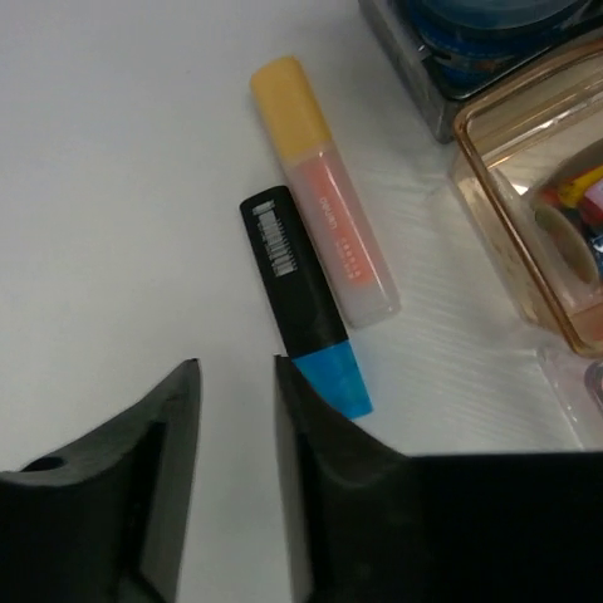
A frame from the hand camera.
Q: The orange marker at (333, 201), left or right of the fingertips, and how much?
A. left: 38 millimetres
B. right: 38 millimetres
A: B.
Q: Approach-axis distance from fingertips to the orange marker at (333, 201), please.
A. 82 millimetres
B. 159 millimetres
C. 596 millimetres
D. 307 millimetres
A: A.
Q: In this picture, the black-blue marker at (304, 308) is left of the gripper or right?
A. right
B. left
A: A.
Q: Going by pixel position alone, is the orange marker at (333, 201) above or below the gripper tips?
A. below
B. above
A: B.
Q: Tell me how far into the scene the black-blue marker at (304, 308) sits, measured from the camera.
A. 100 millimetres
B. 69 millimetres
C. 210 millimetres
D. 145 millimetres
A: C.
